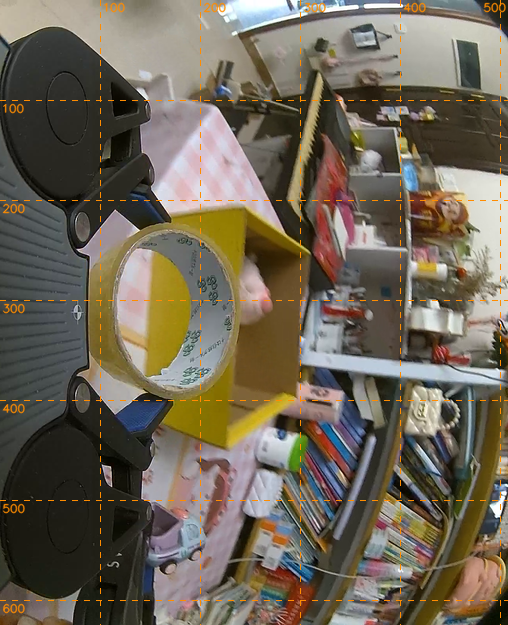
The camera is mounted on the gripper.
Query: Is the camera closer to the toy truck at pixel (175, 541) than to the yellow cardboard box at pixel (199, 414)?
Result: Yes.
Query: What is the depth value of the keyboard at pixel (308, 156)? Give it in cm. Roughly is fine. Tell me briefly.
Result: It's about 74 centimeters away.
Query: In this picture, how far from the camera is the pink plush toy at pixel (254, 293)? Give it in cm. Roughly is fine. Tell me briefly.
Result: About 40 centimeters.
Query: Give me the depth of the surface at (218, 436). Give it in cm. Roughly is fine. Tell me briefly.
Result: About 28 centimeters.
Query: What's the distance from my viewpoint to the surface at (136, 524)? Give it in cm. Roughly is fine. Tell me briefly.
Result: It's about 7 centimeters away.
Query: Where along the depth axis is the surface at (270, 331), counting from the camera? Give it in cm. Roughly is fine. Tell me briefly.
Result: Maybe 48 centimeters.
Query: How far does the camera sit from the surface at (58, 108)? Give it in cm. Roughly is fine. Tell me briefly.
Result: Its depth is about 4 centimeters.
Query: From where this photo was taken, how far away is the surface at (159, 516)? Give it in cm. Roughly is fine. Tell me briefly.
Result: It's 18 centimeters away.
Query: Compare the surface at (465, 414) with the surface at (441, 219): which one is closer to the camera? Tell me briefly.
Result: It's the surface at (465, 414).
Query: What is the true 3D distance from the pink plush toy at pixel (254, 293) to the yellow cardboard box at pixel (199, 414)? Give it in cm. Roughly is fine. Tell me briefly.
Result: Roughly 18 centimeters in a straight line.
